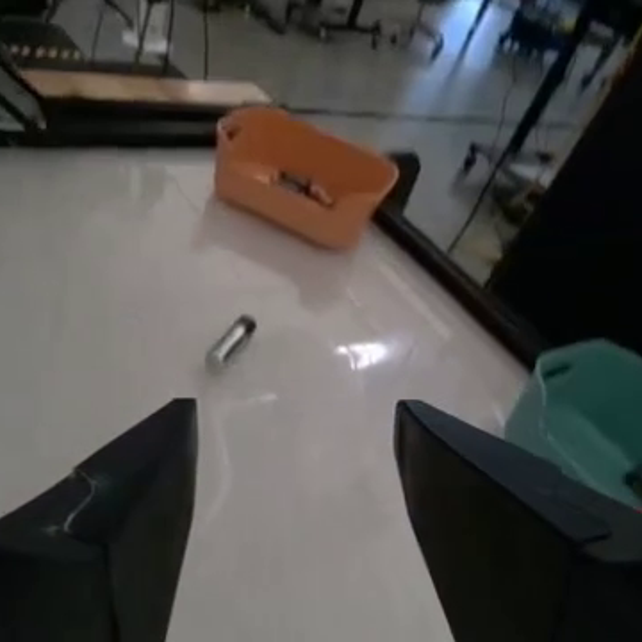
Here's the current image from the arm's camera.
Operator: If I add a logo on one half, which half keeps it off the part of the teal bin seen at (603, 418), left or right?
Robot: Left.
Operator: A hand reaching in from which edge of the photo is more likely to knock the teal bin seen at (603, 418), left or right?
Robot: Right.
